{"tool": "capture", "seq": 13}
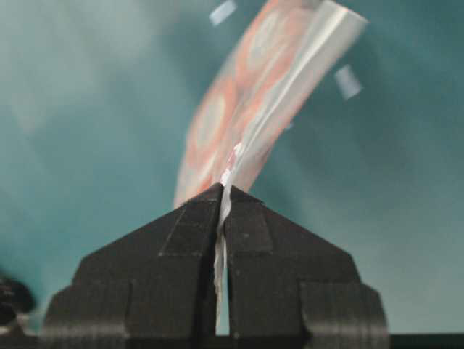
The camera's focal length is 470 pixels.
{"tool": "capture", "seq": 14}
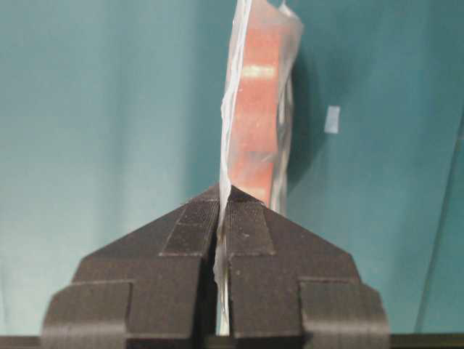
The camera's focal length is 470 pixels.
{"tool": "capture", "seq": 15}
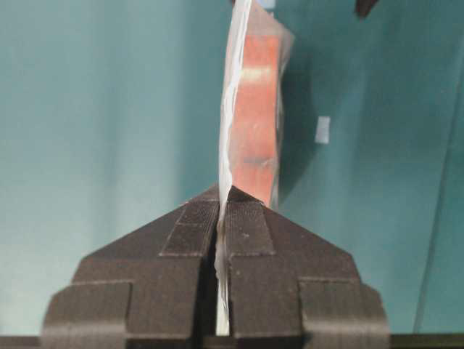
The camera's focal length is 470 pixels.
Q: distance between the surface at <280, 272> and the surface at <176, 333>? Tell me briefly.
Estimated: 0.8 in.
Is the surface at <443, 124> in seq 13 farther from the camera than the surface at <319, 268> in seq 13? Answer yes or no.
Yes.
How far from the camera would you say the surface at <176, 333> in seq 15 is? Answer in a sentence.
It's 3.1 in away.
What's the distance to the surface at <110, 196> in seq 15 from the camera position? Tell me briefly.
13.8 in, roughly.
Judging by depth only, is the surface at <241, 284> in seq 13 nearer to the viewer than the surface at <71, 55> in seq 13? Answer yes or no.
Yes.
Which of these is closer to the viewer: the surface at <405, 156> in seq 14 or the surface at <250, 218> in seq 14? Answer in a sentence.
The surface at <250, 218> in seq 14 is closer.
